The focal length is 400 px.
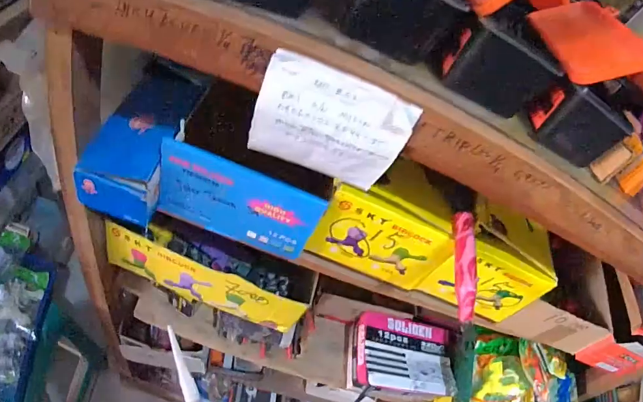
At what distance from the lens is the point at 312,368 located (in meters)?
0.677

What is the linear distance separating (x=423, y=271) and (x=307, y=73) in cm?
29.4

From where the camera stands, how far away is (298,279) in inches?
26.80

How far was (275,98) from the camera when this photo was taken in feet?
0.920

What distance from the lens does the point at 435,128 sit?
0.917 feet

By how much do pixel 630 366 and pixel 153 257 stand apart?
2.753 feet

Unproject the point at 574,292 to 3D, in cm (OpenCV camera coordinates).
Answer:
(44.2, 15.3, 59.1)

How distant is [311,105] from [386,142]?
6.2 cm

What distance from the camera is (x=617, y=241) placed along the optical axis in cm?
30.6

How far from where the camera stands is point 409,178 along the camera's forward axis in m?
0.433

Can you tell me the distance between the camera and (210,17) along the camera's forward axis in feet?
0.813

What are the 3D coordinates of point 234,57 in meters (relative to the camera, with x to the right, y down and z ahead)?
(-0.063, -0.102, 0.267)

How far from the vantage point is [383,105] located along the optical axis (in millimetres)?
272

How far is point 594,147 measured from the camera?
29.4cm

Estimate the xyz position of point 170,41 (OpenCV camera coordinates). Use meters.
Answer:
(-0.112, -0.117, 0.261)
